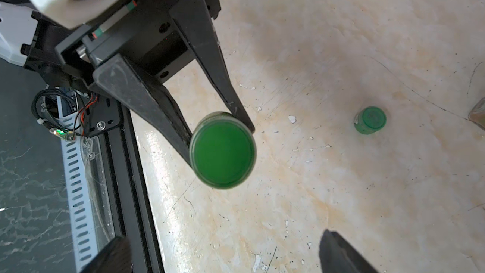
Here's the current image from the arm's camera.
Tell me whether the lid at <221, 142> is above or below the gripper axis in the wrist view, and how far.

19 millimetres up

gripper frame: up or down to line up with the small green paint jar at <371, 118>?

down

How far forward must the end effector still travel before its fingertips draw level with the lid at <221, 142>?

38 millimetres

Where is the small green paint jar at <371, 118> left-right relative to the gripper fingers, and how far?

208 millimetres to the right

